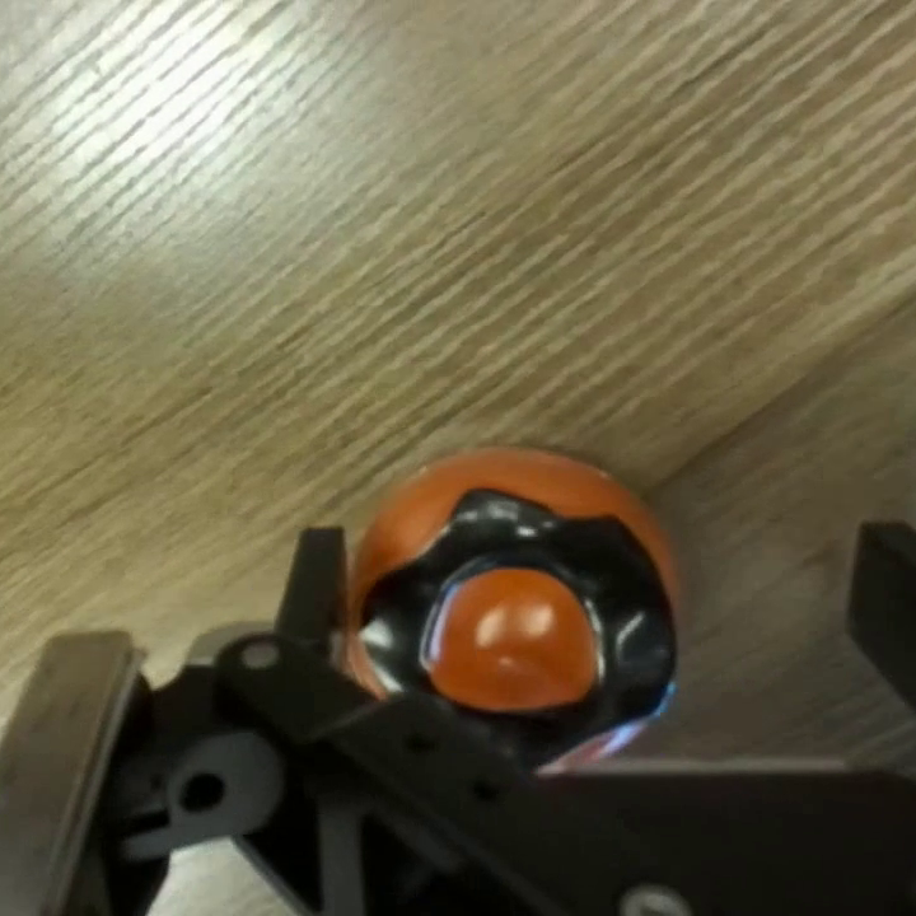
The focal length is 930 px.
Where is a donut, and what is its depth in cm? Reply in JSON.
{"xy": [513, 638], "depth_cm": 14.5}
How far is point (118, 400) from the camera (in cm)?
19.4
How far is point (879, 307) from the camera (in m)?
0.168
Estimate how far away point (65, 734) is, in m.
0.098
